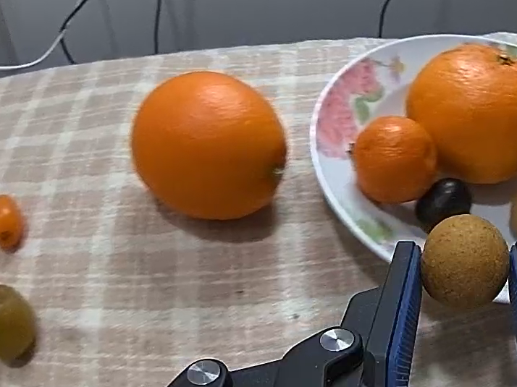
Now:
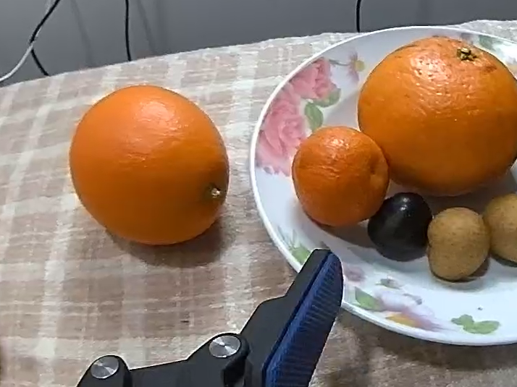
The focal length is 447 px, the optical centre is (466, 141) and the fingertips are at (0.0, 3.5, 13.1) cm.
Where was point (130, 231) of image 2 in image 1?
[192, 206]
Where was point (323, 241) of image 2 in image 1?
[381, 219]
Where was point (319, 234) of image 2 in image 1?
[377, 213]
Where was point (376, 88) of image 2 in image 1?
[428, 85]
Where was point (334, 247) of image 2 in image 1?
[392, 226]
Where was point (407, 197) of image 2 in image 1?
[451, 181]
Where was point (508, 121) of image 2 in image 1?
out of view
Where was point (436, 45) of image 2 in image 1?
[479, 51]
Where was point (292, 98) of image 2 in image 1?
[343, 93]
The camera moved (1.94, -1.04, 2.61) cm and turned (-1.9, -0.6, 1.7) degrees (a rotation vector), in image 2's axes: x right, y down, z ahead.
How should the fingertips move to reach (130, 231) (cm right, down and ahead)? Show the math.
Match in image 1: (192, 206)
Lens distortion: too large to triangulate
Estimated depth ≈ 13.4 cm
Right of the camera ≈ -13.0 cm
Down from the camera ≈ 3.5 cm
From the fingertips = (right, down, depth) − fingertips = (-13.0, 3.5, 13.4) − (0.0, 3.5, 13.1) = (-13.0, 0.0, 0.3) cm
Between the fingers? no
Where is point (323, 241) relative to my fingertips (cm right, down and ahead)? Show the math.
Match in image 1: (381, 219)
Lens distortion: too large to triangulate
Estimated depth ≈ 15.4 cm
Right of the camera ≈ -5.2 cm
Down from the camera ≈ 3.6 cm
From the fingertips = (right, down, depth) − fingertips = (-5.2, 3.6, 15.4) − (0.0, 3.5, 13.1) = (-5.2, 0.1, 2.3) cm
Between the fingers? no
